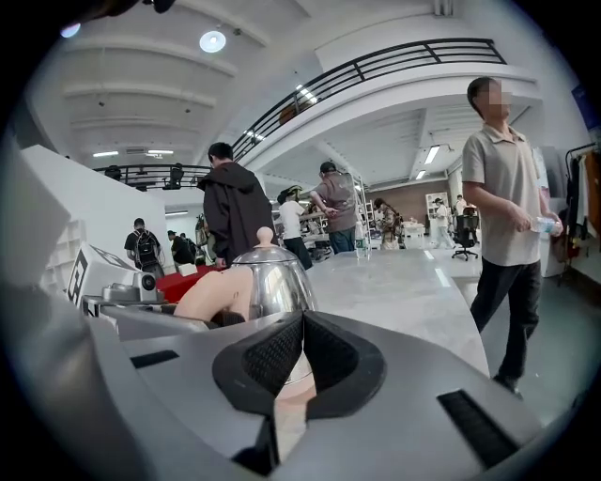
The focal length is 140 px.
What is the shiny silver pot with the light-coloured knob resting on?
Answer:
The table
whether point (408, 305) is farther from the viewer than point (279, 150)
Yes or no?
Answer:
No
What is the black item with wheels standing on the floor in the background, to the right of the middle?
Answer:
An office chair
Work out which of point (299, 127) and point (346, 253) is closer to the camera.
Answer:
Point (346, 253)
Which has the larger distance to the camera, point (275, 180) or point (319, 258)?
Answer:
Point (275, 180)
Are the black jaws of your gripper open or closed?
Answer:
Slightly open
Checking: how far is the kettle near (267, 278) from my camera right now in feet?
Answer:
Approximately 0.5 feet
